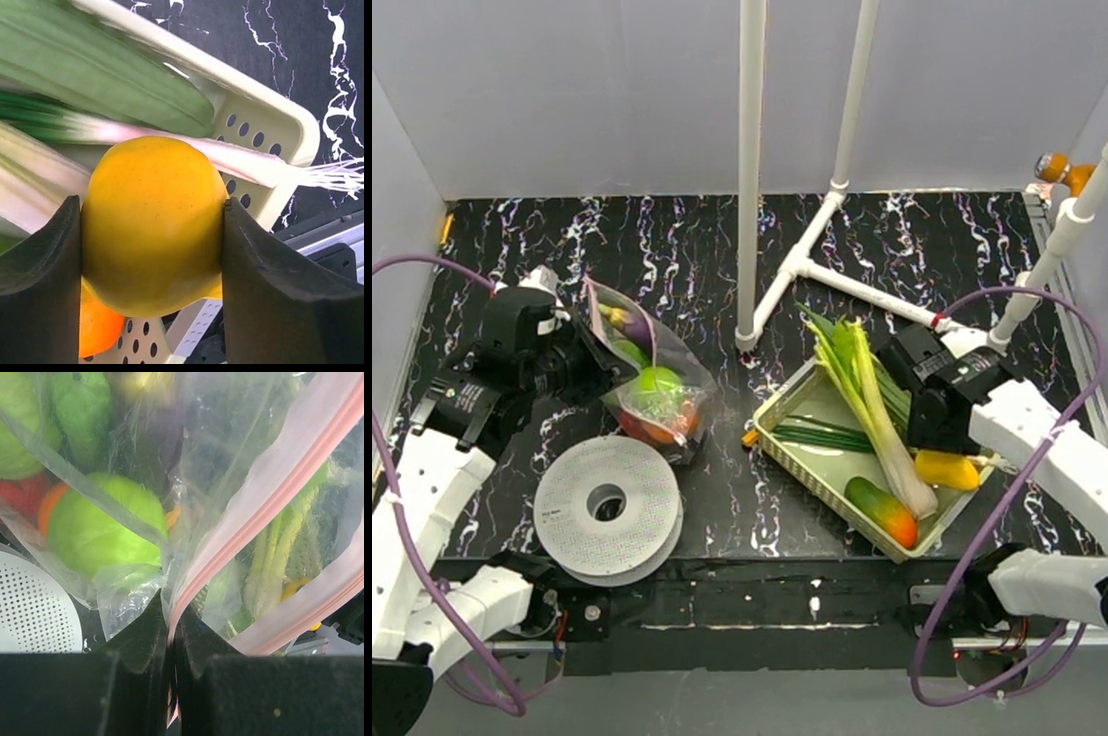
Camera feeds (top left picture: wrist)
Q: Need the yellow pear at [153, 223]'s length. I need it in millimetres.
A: Approximately 61 millimetres.
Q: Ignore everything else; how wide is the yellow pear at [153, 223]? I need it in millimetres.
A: roughly 40 millimetres
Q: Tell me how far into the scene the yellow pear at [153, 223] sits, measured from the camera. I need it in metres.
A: Maybe 0.12 metres.
